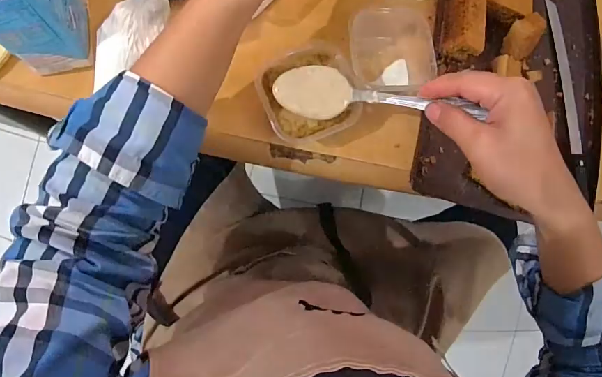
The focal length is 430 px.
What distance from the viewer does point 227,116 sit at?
369 millimetres

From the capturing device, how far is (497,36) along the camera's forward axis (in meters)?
0.404

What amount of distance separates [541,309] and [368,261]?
0.277 meters

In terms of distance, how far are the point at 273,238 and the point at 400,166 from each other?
21.8cm

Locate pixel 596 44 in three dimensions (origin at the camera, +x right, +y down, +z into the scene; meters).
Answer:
(0.394, -0.156, 0.437)

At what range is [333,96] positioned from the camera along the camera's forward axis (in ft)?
1.021

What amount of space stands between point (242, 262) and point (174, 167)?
0.240 meters

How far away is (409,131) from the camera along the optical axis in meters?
0.395

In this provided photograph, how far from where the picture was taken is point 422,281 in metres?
0.550

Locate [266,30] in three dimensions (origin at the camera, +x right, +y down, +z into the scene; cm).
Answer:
(-3.1, -14.6, 37.9)

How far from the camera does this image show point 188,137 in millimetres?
272

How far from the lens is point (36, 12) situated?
0.233 meters

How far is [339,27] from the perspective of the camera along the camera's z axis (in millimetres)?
387

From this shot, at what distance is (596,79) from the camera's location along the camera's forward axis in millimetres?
429

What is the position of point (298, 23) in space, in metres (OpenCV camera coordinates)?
(0.000, -0.155, 0.386)
